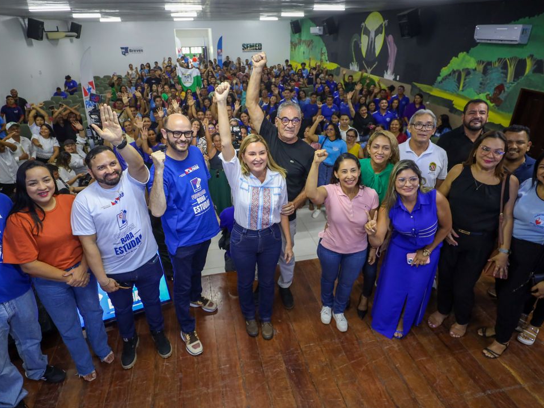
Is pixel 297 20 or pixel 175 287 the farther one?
pixel 297 20

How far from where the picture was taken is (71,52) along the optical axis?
15.3 metres

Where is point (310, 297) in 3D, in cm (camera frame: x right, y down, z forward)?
(37, 92, 335)

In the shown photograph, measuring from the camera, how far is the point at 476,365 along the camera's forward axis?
8.68 feet

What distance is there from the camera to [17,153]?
4.79 m

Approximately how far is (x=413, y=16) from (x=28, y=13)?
1008 centimetres

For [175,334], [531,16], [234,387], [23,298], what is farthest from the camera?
[531,16]

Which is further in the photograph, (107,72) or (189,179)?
(107,72)

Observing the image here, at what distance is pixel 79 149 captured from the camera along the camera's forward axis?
200 inches

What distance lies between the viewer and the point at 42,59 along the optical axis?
11.8 m

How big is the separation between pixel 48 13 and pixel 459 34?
1060 centimetres

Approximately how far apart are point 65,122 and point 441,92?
27.7 ft

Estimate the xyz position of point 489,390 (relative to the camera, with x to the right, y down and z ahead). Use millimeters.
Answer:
(1523, 1303, 2456)

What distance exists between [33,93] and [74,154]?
897cm

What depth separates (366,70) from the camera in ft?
40.1

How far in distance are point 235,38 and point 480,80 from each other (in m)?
15.6

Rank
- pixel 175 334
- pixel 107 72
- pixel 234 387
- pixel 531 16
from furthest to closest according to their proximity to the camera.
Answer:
1. pixel 107 72
2. pixel 531 16
3. pixel 175 334
4. pixel 234 387

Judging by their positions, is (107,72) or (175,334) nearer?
(175,334)

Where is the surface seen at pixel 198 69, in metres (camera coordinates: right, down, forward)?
(-2.31, -4.17, 10.32)

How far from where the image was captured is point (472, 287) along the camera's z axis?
8.81ft

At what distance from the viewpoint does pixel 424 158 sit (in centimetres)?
294

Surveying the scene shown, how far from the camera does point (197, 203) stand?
2428mm

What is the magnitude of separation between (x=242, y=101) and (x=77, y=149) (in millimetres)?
6730
